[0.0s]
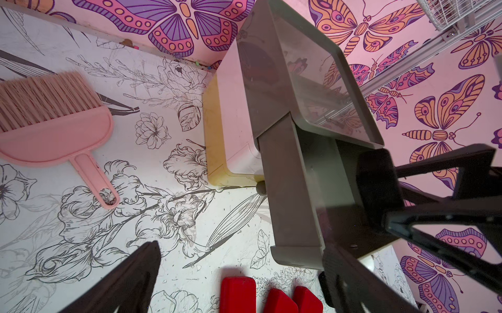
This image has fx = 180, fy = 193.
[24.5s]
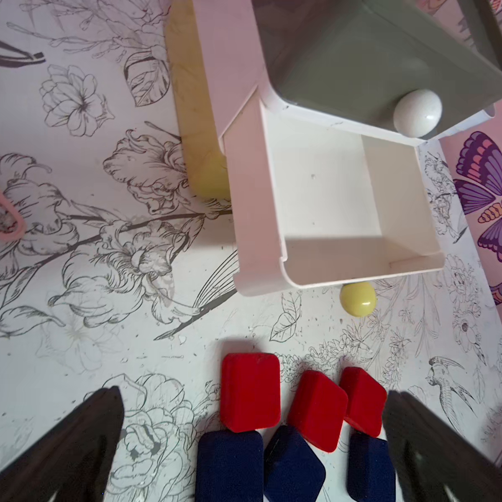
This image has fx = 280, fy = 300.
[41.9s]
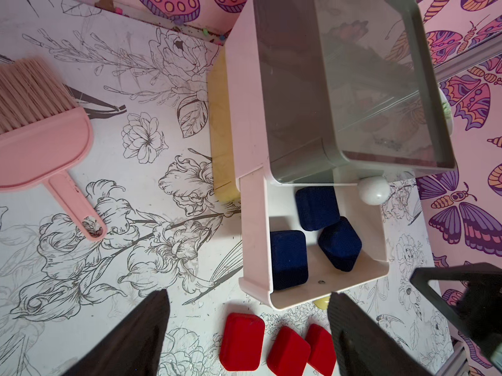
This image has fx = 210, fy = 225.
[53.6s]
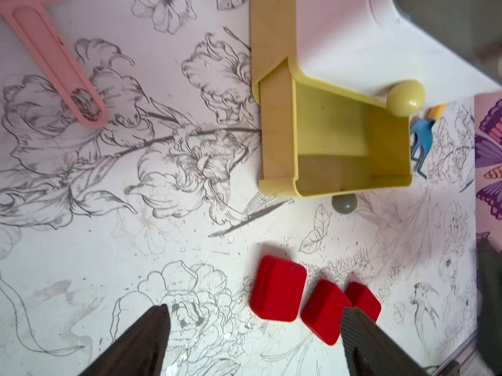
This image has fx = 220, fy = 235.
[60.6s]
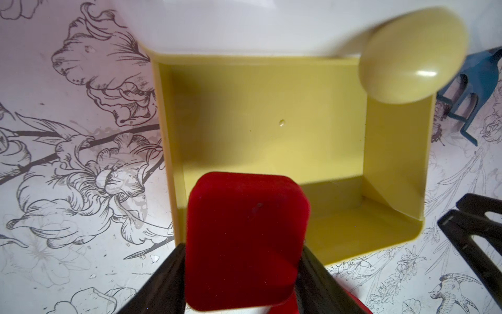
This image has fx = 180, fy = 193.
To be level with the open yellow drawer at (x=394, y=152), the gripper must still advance 7.9 cm.
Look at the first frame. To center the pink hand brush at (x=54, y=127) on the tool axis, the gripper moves 24.3 cm left and 1.4 cm up.
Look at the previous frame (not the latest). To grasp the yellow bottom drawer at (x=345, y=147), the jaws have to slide right.
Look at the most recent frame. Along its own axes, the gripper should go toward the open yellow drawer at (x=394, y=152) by 13.6 cm right and 1.8 cm up.
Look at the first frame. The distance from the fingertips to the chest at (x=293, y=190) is 8.3 cm.
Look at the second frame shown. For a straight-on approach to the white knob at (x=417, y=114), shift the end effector 10.8 cm right and 7.7 cm up.
